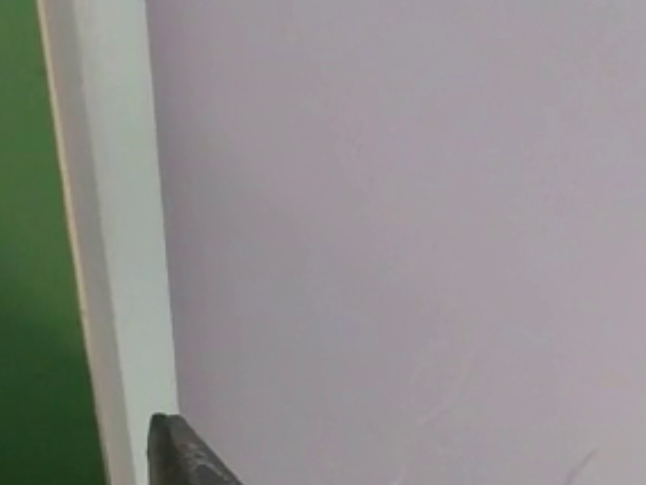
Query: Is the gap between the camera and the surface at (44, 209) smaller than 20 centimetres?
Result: yep
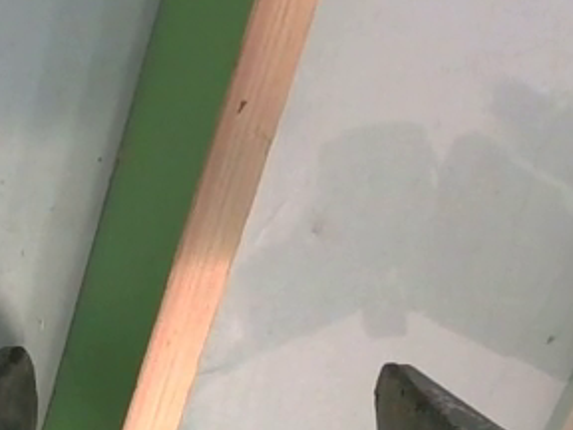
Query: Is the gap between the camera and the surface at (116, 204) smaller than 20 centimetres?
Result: yep
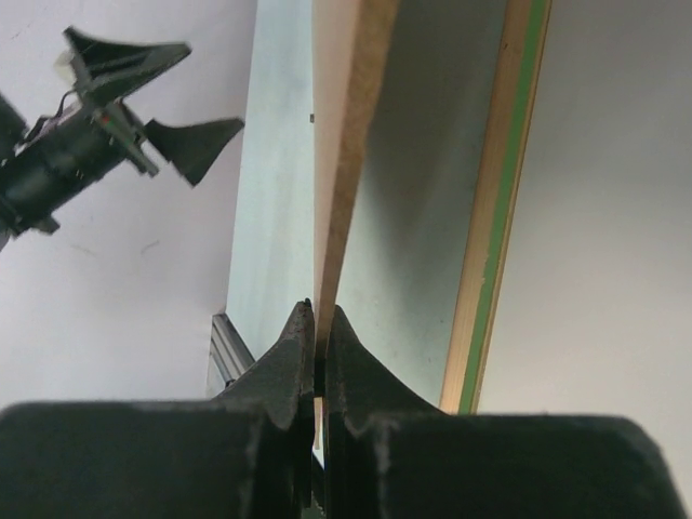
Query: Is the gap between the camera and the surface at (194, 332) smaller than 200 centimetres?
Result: yep
